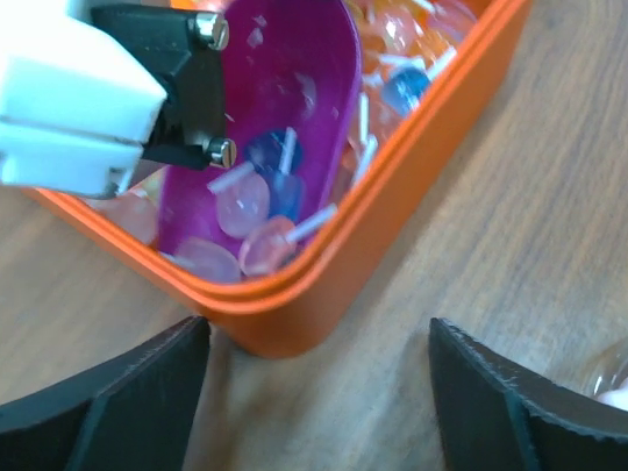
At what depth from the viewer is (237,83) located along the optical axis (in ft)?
0.546

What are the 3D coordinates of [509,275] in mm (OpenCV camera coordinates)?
(72, 15, 162)

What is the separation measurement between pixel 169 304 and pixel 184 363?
1.90 inches

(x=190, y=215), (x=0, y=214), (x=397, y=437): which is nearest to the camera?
(x=397, y=437)

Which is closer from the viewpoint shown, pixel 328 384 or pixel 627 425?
pixel 627 425

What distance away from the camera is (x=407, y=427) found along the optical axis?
0.141 meters

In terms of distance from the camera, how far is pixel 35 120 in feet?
0.212

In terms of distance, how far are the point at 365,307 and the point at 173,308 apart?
0.070 meters

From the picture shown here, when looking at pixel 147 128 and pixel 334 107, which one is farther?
pixel 334 107

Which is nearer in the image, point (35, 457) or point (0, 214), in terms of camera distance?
point (35, 457)

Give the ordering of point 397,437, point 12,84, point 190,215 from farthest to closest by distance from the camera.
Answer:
point 190,215, point 397,437, point 12,84

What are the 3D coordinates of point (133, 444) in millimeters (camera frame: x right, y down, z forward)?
(-38, 44, 95)

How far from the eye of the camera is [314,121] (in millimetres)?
173

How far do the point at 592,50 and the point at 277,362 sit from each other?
20.4cm

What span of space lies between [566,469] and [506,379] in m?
0.031

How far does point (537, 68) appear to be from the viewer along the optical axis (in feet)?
0.681

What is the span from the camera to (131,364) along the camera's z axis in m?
0.103

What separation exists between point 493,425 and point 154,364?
0.076 meters

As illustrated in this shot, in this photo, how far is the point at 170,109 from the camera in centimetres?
7.7

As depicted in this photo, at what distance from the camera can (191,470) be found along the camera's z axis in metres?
0.142

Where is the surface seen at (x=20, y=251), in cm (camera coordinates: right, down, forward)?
(-11.6, 0.7, 18.7)

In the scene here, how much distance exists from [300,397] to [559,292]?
0.099 meters

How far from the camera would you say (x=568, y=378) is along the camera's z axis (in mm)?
143
